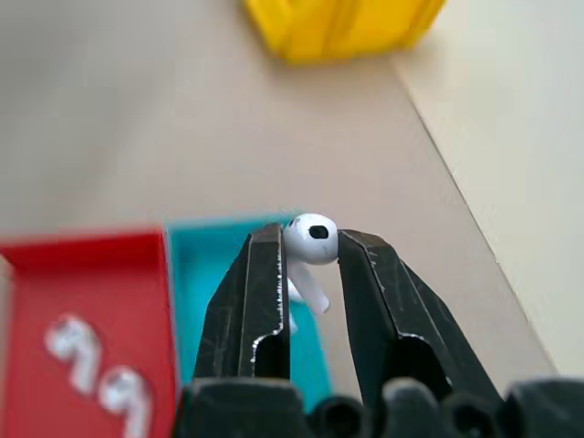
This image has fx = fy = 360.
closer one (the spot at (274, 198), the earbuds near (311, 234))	The earbuds near (311, 234)
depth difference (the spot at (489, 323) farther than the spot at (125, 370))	5.8 cm
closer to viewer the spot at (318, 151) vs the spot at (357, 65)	The spot at (318, 151)
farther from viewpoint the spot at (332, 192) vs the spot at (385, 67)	The spot at (385, 67)
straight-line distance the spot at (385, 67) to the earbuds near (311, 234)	25.2 cm
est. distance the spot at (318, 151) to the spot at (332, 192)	3.1 cm
